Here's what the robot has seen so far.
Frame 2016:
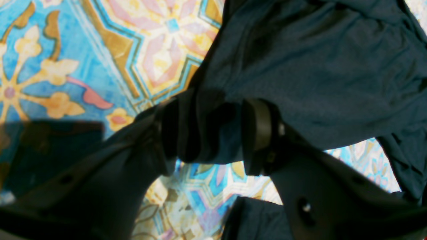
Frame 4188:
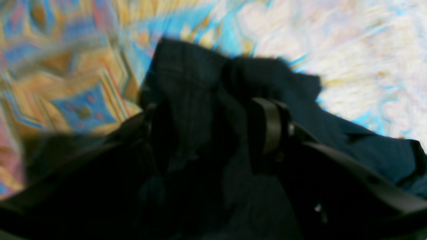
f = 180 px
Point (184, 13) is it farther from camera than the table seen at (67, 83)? Yes
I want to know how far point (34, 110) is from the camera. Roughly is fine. Around 12cm.
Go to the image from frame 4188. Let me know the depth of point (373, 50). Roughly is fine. Its depth is about 24cm.
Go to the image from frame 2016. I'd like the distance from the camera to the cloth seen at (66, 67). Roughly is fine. It's 9cm away.
